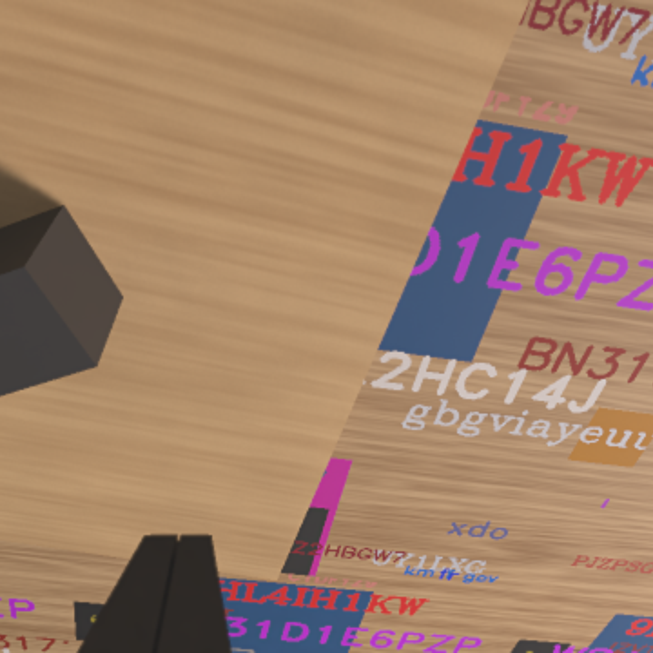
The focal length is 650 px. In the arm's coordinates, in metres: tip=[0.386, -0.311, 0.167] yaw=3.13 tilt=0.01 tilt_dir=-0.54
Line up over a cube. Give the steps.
Cube: pixel (22, 303)
Spot straight below the gripper: (227, 276)
Offset right in the image ≈ -0.043 m
Offset up in the image ≈ 0.011 m (measured parallel to the ground, though from here the point appears below the landing spot)
Image right, in the arm's axes = (cos(yaw), sin(yaw)) = (cos(3.13), sin(3.13)) = (-1.000, 0.012)
Image up, in the arm's axes = (-sin(yaw), cos(yaw)) = (-0.012, -1.000)
Move = offset right × image right + offset up × image up = -0.043 × (-1.000, 0.012) + 0.011 × (-0.012, -1.000) = (0.043, -0.012) m
New position = tip + move = (0.386, -0.311) + (0.043, -0.012) = (0.429, -0.323) m
Length of the move = √(0.043² + (-0.012)²) = 0.045 m
Lined up before the move (within 0.02 m)? 0.045 ≥ 0.02, so no
